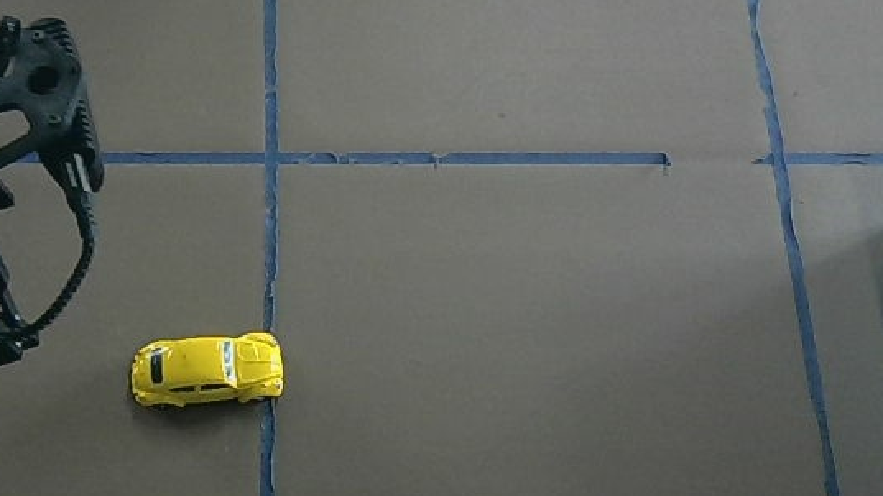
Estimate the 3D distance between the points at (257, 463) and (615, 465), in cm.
25.4
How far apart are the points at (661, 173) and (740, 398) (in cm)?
18.5
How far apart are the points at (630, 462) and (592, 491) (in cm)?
3.6
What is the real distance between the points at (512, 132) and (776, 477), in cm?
32.2
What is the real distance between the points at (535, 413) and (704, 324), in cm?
14.9
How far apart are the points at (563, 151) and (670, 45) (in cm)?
14.1
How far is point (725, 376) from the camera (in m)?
0.84
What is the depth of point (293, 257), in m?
0.87
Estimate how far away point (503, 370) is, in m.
0.84
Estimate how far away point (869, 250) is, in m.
0.87
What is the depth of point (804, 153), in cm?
90.0
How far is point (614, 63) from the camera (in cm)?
93.2
